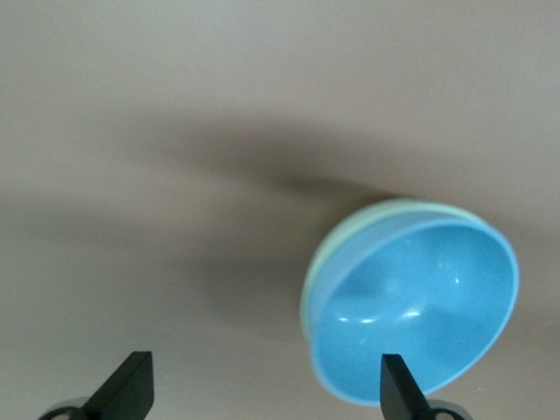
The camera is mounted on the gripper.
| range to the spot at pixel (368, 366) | 9.9 inches |
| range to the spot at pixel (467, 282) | 9.9 inches |
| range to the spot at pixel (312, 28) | 8.6 inches |
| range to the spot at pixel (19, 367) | 11.7 inches |
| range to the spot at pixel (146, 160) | 9.5 inches |
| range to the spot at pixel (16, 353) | 11.5 inches |
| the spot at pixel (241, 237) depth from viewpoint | 10.4 inches |
